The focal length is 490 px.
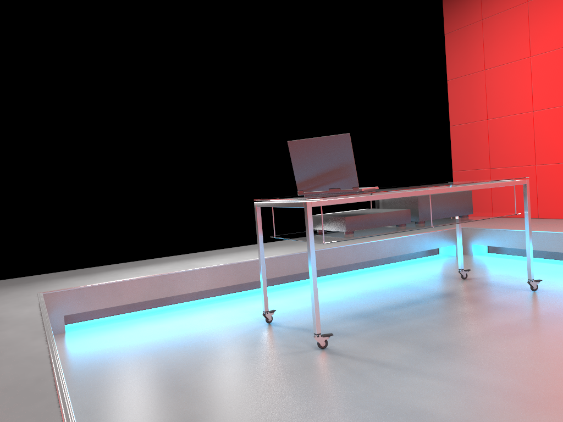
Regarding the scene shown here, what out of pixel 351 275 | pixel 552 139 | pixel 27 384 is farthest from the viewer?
pixel 552 139

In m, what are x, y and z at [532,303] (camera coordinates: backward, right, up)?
(-2.69, 1.39, -0.51)

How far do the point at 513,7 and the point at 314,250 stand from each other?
3.79 meters

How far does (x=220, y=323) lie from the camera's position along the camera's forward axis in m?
2.76

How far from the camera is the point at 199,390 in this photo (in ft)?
6.13

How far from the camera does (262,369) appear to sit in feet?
6.66

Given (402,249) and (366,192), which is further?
(402,249)

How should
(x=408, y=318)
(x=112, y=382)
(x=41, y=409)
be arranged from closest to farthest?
(x=41, y=409) → (x=112, y=382) → (x=408, y=318)

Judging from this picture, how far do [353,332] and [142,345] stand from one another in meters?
1.06

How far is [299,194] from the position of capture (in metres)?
2.52

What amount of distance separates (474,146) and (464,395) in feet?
13.1

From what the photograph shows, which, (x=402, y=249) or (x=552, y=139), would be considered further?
(x=552, y=139)

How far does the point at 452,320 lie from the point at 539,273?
1.29m

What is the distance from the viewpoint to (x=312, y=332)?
8.11 feet

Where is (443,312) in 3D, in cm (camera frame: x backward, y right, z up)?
(-264, 88, -55)

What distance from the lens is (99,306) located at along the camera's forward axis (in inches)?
115

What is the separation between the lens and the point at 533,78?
4.49 m

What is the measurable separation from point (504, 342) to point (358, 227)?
0.84 m

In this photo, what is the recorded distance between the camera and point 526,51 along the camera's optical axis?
452 centimetres

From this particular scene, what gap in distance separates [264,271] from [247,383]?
0.83 metres

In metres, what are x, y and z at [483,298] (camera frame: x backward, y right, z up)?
(-2.88, 1.19, -0.51)

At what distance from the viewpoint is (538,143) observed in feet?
14.8

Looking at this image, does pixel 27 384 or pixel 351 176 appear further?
pixel 351 176
